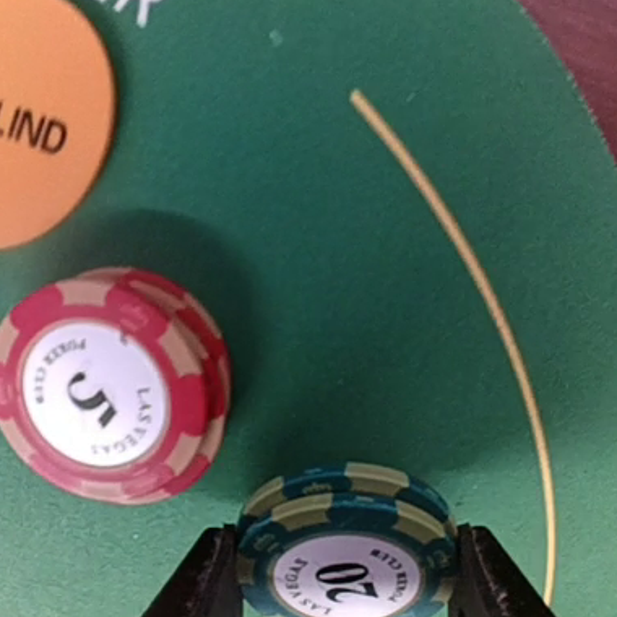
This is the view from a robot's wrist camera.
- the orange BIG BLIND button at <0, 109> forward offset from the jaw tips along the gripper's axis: 2.6cm
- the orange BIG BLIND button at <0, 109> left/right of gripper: Left
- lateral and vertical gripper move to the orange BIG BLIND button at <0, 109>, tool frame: Left by 6.3cm, up by 7.9cm
